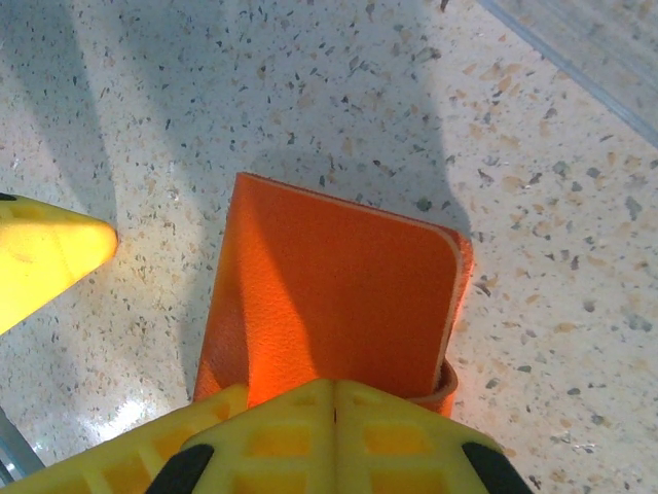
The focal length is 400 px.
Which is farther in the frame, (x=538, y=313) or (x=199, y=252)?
(x=199, y=252)

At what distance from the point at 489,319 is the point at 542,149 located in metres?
0.039

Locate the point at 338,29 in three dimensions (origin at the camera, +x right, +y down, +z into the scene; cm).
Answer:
(0.2, -6.2, 11.1)

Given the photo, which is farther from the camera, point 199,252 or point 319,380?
point 199,252

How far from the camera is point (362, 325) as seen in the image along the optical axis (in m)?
0.093

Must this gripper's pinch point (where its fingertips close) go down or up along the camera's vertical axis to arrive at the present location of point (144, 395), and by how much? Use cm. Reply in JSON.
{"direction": "down", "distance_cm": 2.4}

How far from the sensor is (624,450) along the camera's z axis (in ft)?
0.261

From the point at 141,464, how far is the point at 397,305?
64mm

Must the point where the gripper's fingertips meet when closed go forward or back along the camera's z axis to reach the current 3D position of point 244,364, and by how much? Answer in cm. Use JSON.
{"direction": "forward", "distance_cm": 1.9}

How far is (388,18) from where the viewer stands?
0.104 meters

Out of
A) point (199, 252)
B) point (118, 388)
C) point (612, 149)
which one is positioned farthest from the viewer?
point (118, 388)

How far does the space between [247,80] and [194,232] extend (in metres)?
0.055

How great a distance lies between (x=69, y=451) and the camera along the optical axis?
0.195 meters

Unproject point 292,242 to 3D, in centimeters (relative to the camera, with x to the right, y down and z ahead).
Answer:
(-1.0, -0.2, 10.1)

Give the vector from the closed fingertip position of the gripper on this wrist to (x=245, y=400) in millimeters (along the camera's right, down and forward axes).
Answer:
(-25, 6, 17)

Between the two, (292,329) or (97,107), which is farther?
(97,107)

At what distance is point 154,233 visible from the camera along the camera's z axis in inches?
6.12

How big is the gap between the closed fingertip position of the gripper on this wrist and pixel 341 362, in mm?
9

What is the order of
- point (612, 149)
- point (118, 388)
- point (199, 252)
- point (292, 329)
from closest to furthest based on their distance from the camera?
point (612, 149)
point (292, 329)
point (199, 252)
point (118, 388)

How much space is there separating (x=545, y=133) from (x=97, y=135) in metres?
0.176

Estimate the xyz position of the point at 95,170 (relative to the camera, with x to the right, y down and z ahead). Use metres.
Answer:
(-0.104, -0.036, 0.177)

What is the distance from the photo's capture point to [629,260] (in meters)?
0.079

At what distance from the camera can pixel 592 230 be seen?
8.2 cm

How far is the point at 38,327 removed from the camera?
0.683ft

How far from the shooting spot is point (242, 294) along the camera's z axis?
11.2 cm

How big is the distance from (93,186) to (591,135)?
18.6cm
